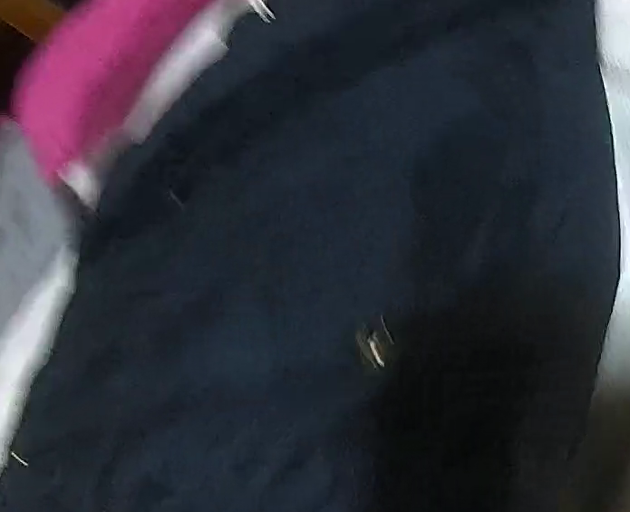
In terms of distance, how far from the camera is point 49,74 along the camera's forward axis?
715 millimetres

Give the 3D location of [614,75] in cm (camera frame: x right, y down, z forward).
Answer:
(10.9, -7.8, 18.8)

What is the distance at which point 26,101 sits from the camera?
747 mm

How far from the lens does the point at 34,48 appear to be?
101.9 cm

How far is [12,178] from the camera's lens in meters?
0.853

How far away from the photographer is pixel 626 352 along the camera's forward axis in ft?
0.417

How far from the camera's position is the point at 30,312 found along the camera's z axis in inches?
27.77

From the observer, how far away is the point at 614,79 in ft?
0.610

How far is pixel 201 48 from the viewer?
71.2 cm

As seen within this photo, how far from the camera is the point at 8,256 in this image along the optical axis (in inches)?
31.38
